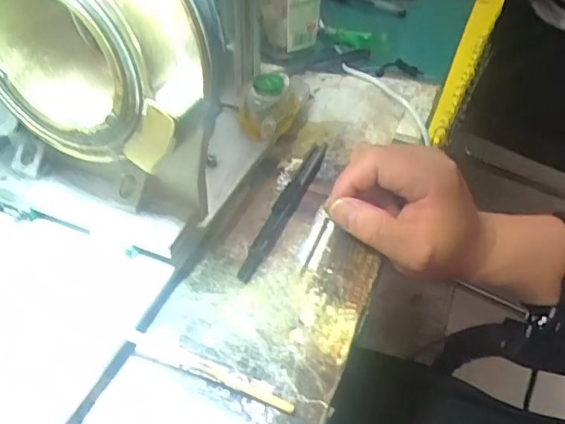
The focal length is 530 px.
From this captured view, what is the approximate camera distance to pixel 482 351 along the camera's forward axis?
19.48 inches

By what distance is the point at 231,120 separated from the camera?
16.23 inches

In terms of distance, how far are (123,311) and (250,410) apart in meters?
0.09

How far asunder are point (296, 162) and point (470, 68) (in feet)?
0.70

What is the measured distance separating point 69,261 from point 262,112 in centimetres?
16.7

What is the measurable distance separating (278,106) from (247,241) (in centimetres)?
11.0

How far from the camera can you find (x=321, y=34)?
52.6 centimetres

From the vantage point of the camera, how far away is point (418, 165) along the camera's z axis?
0.32m

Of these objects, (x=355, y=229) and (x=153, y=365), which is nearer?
(x=153, y=365)

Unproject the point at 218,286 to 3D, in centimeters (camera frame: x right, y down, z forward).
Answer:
(-3.8, 4.4, 31.9)

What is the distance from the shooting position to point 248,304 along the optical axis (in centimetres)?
30.8

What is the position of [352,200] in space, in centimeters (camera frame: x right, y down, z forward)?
(4.2, -0.7, 32.3)

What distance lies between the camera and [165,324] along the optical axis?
0.30 meters

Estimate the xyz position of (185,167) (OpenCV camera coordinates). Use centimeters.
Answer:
(-5.4, -2.4, 29.4)

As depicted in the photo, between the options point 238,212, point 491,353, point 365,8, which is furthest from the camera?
point 365,8

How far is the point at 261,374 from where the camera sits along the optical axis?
0.916ft

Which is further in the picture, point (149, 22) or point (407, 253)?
point (407, 253)

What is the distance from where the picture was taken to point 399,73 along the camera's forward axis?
48.9 centimetres

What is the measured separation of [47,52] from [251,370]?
0.617ft

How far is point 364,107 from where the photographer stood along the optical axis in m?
0.46

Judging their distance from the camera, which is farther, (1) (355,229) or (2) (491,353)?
(2) (491,353)

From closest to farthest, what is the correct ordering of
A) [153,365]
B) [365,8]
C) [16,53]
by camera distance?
[16,53] → [153,365] → [365,8]
